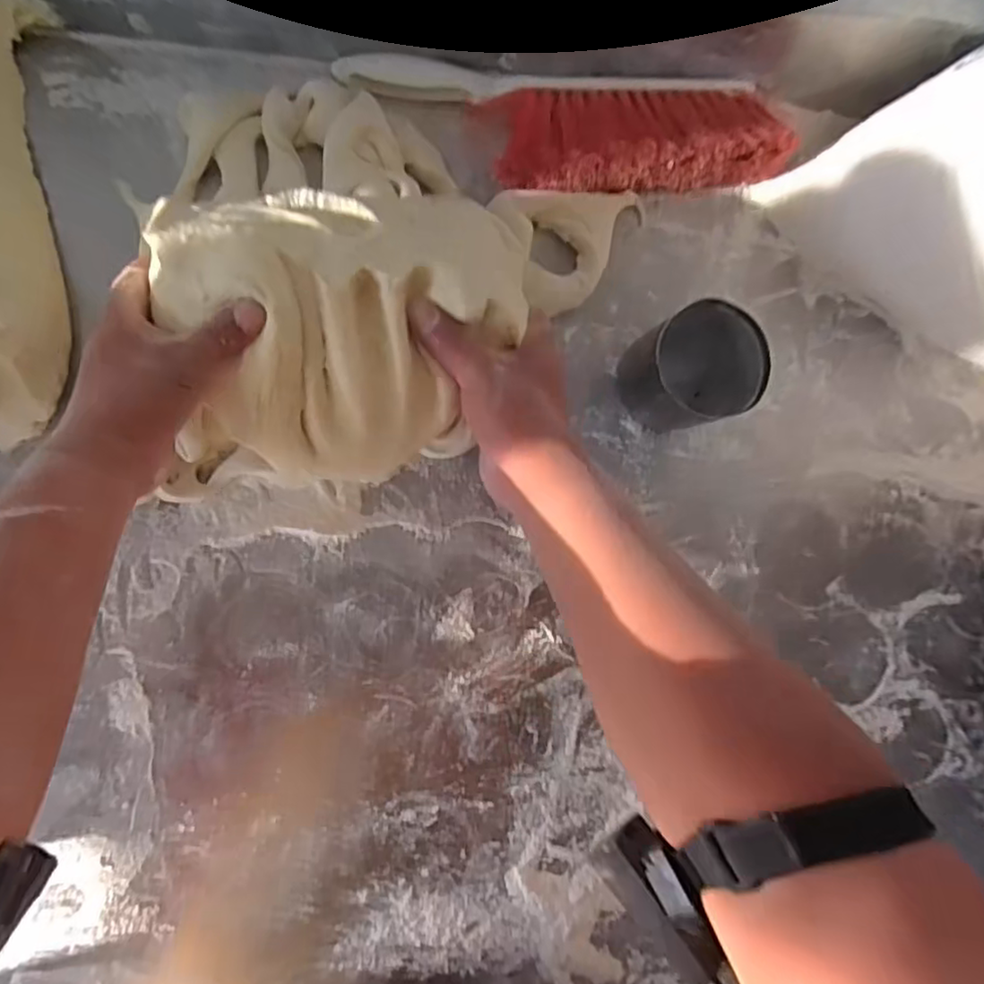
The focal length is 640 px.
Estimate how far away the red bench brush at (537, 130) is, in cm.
47.2
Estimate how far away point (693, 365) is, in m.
0.43
